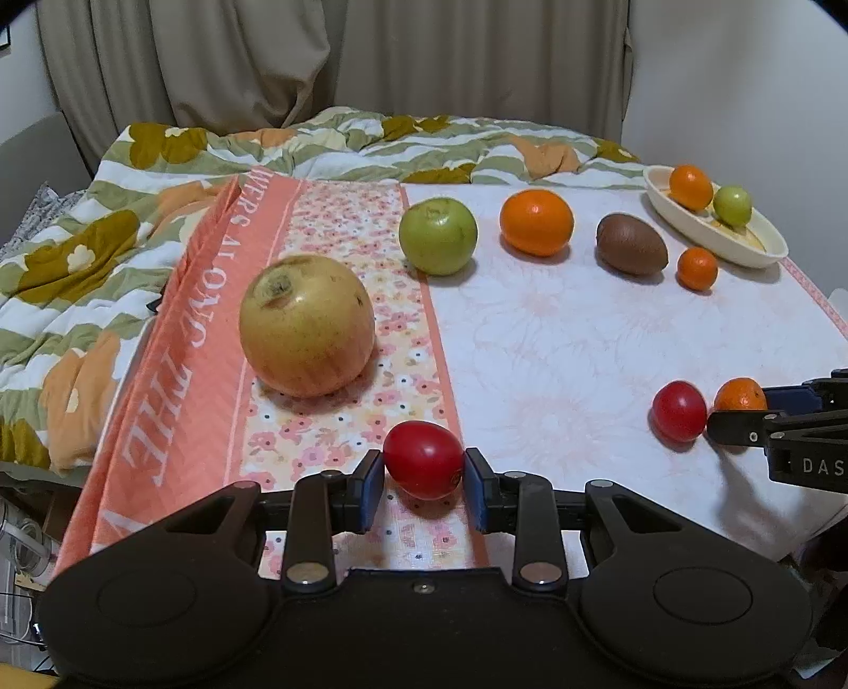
Excluding the object nearer the left edge of the view, which one remains, the green apple located at <438, 235> or the yellow apple located at <307, 325>?
The green apple
After a 90-degree counterclockwise rotation of the image, is the kiwi positioned below or above the small red tomato located at <422, 460>?
Above
With image x growing to the right, if the target is the small mandarin located at <697, 268> and the gripper is at the small red tomato located at <422, 460>, is the error (target x minus gripper x) positive or negative?
Positive
If the wrist camera were aimed at the kiwi, which way should it pan to aim at the green apple located at <438, 235>, left or right?
Left
